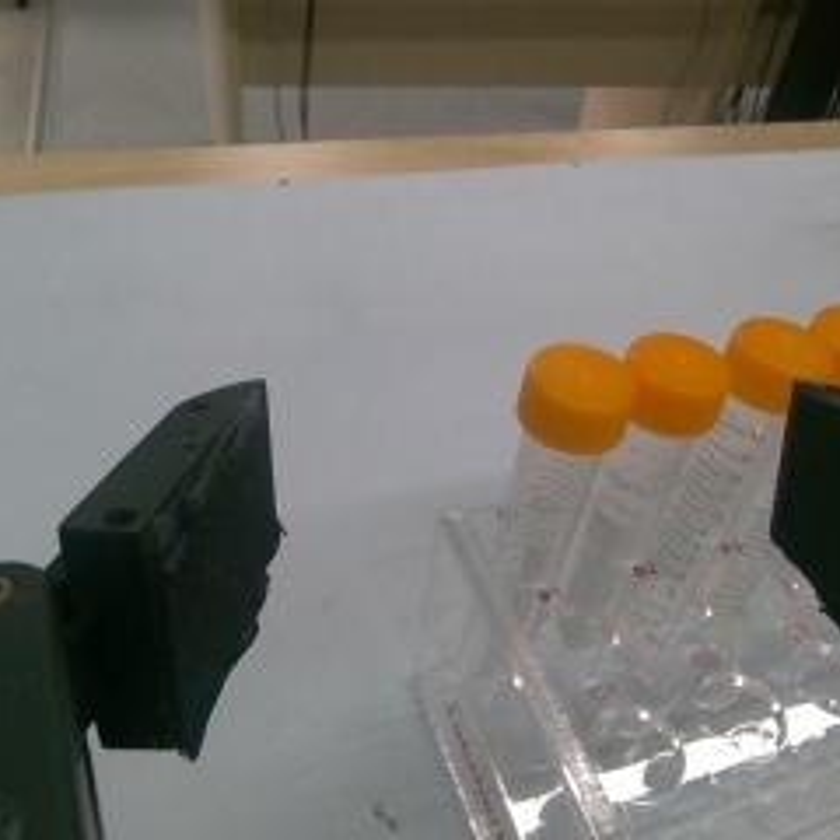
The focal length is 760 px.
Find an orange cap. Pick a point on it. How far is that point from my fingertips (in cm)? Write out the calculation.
Where the fingertips would meet: pixel (516, 463), depth ≈ 11.2 cm
Orange cap: pixel (579, 379), depth ≈ 13.8 cm
Ahead = object depth − fingertip depth = 13.8 − 11.2 = 2.6 cm
Right of the fingertips ≈ 1.4 cm
Down from the fingertips ≈ -1.4 cm
Straight-line distance = √(ahead² + right² + down²) = √(2.6² + 1.4² + (-1.4)²) = 3.3 cm
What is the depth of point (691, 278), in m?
0.42
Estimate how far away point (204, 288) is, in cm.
35.4
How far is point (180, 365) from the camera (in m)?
0.31
